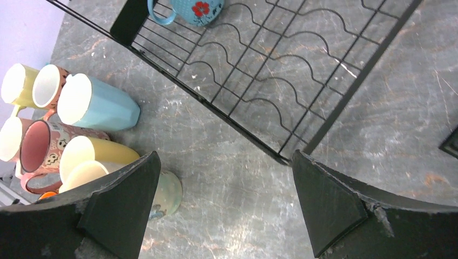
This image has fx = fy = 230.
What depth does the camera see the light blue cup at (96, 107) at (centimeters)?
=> 35.4 cm
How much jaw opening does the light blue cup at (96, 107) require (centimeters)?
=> 7.4 cm
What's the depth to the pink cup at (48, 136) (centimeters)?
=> 36.4 cm
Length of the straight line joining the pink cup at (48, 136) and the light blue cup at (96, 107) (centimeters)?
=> 9.4 cm
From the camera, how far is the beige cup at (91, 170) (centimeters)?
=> 28.6 cm
